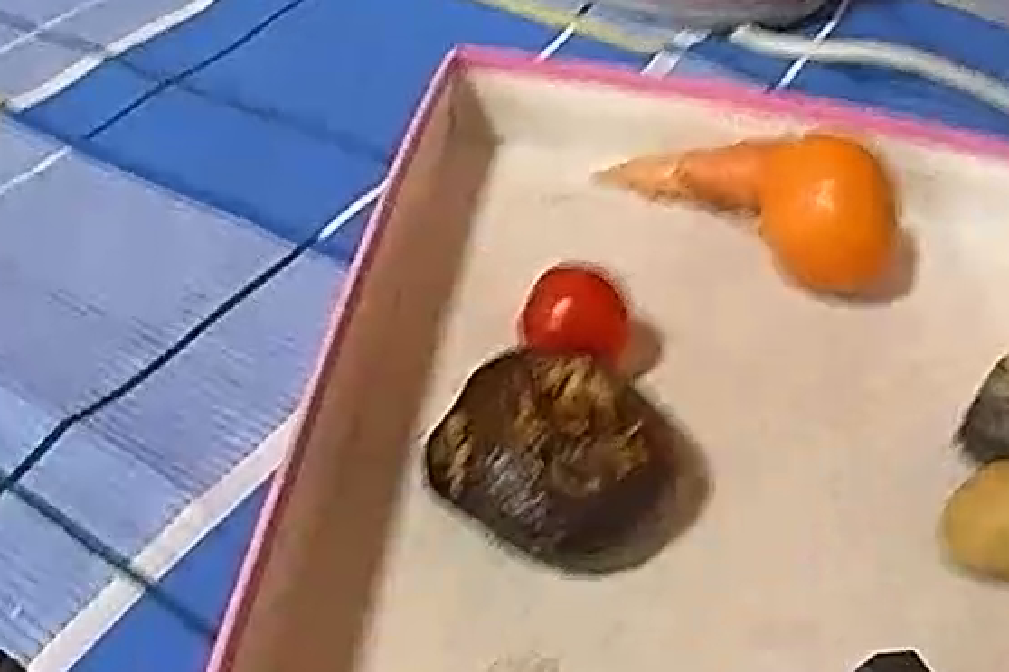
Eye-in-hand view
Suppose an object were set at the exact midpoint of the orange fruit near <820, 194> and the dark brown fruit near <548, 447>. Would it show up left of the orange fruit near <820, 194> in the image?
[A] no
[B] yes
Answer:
B
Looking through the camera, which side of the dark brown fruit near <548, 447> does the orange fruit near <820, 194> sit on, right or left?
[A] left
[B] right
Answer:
B
